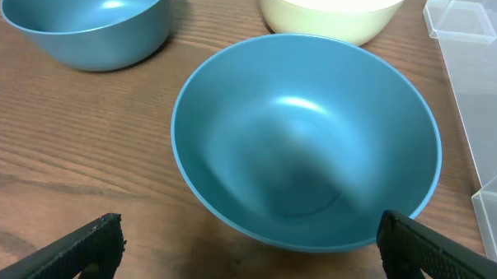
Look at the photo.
[request] sideways move needed to align with the light blue cup located at (306, 141)?
a. 5.3cm left b. 5.3cm right
[reply] b
[request] sideways move needed to align with the white bowl located at (344, 11)?
a. 9.0cm right b. 9.0cm left
[reply] a
[request] Which direction along the image's vertical axis must the gripper shift to point at the white bowl located at (344, 11)?
a. down b. up
[reply] b
[request] tcp to the light blue cup located at (306, 141) along the approach axis, how far
a. 3.0cm b. 6.3cm c. 13.2cm d. 27.5cm
[reply] c
[request] How much approach distance remains between the fingertips and the white bowl located at (344, 11)?
a. 19.1cm b. 11.6cm c. 7.1cm
[reply] a
